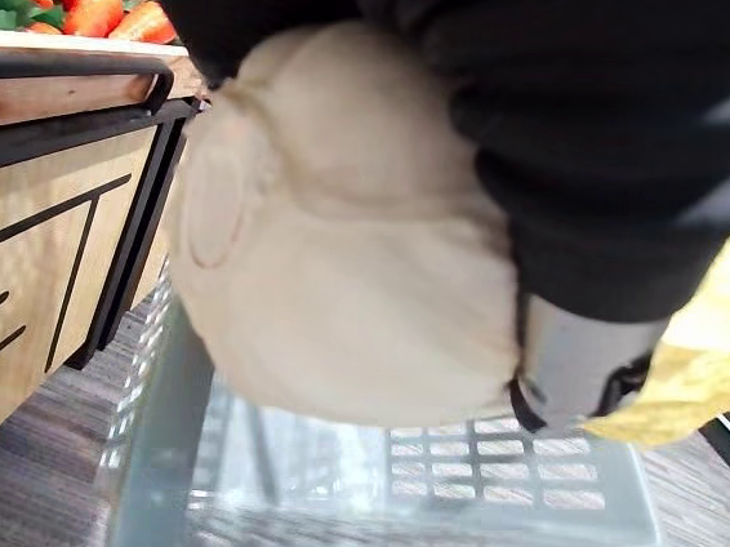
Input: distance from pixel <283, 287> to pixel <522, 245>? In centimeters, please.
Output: approximately 5.5 centimeters
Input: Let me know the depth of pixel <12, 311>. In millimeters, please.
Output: approximately 594 millimeters
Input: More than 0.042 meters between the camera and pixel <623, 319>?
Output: yes
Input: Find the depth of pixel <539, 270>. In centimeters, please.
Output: approximately 7.6 centimeters
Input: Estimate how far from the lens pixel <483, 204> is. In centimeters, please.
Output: approximately 7.9 centimeters
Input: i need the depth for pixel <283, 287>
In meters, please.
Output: approximately 0.095 meters
